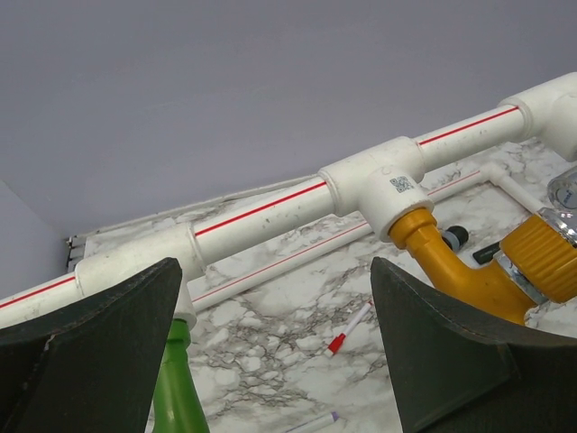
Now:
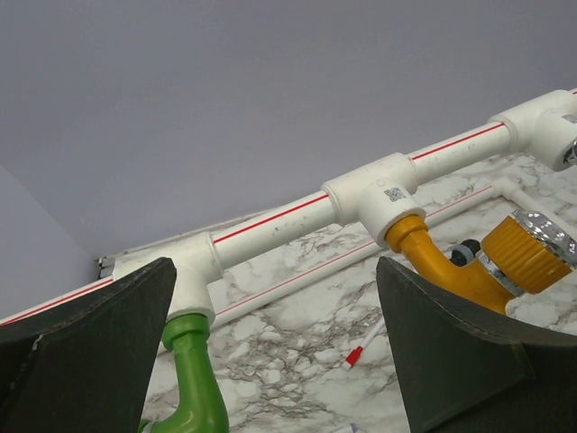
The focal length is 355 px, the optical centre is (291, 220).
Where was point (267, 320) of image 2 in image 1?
[247, 306]
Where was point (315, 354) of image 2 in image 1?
[297, 341]
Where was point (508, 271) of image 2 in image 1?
[534, 278]
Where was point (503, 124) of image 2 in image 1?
[517, 108]
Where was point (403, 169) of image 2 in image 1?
[410, 155]
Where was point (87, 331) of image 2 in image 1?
on the gripper
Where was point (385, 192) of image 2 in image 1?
[391, 181]
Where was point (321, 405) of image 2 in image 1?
[302, 393]
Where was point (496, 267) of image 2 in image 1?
[519, 272]
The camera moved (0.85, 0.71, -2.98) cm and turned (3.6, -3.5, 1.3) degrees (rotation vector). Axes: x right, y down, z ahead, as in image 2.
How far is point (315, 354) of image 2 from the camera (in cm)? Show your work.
In image 1: (297, 341)
Lens distortion: small
Corrected for the turn = (297, 341) rotated by (-3.6, 3.5, -1.3) degrees = (322, 366)
Disparity in y = 366 - 354 = 12 px
Pixels from centre = 366 - 220 = 146 px
Depth = (focal length * move down - pixels from centre * move ahead) / disparity = (355 * 0.71 - 146 * (-2.98)) / 12 = (252.05 - (-435.08)) / 12 = 687.13 / 12 = 57.3 cm
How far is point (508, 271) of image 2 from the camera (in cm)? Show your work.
In image 1: (534, 278)
Lens distortion: small
Corrected for the turn = (534, 278) rotated by (-3.6, 3.5, -1.3) degrees = (572, 298)
Disparity in x = 572 - 508 = 64 px
Pixels from centre = 572 - 291 = 281 px
Depth = (focal length * move right - pixels from centre * move ahead) / disparity = (355 * 0.85 - 281 * (-2.98)) / 64 = (301.75 - (-837.38)) / 64 = 1139.13 / 64 = 17.8 cm
